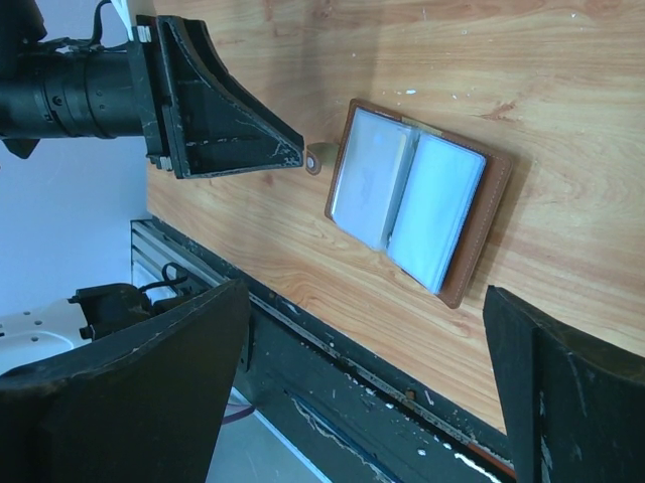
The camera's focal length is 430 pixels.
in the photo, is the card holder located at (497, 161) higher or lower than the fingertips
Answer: higher
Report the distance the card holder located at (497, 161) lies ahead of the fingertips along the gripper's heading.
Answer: about 116 mm
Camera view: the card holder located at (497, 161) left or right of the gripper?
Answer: right
